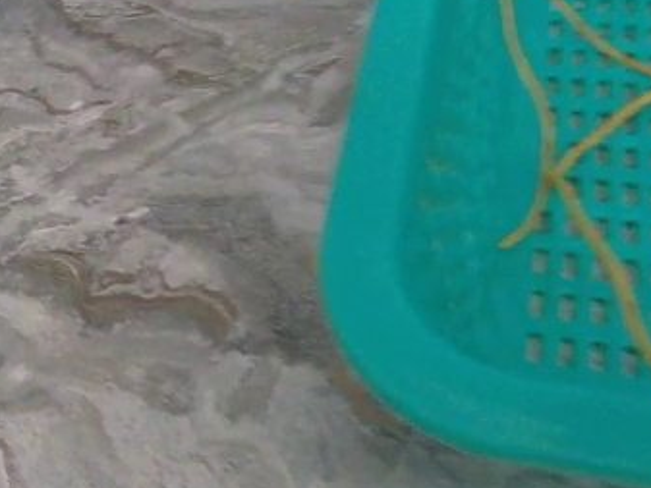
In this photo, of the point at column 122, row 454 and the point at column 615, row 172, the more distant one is the point at column 615, row 172.
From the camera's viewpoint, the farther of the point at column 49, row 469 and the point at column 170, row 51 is the point at column 170, row 51.
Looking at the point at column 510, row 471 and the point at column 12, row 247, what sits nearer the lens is the point at column 510, row 471.
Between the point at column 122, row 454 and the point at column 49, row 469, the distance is 22 millimeters.
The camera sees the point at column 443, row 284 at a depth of 233 millimeters.
